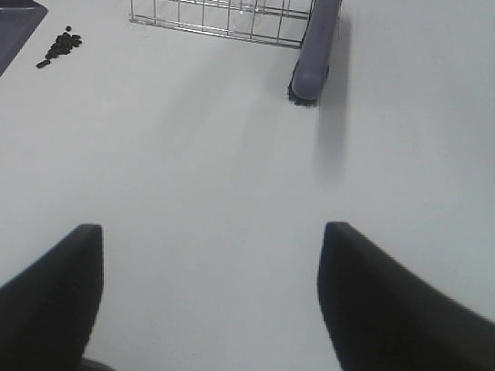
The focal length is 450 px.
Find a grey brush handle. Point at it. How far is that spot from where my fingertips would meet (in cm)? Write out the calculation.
Where the fingertips would meet: pixel (211, 255), depth ≈ 12.0 cm
Grey brush handle: pixel (316, 29), depth ≈ 50.0 cm
Ahead = object depth - fingertip depth = 50.0 - 12.0 = 38.0 cm
Right of the fingertips ≈ 11.6 cm
Down from the fingertips ≈ -14.8 cm
Total distance = sqrt(ahead^2 + right^2 + down^2) = sqrt(38.0^2 + 11.6^2 + (-14.8)^2) = 42.4 cm
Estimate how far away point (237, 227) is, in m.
0.422
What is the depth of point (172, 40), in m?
0.642
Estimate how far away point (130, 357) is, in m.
0.339
